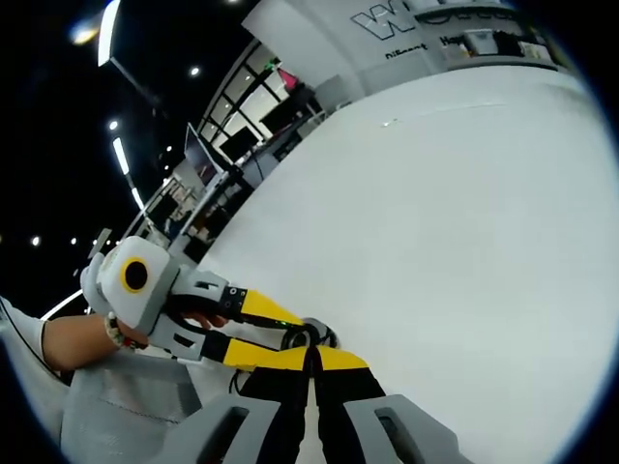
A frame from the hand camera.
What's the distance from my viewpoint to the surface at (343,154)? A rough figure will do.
About 38 cm

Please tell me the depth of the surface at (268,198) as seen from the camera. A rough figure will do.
About 49 cm

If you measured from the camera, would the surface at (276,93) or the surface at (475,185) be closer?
The surface at (475,185)

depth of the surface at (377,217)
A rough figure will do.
About 20 cm

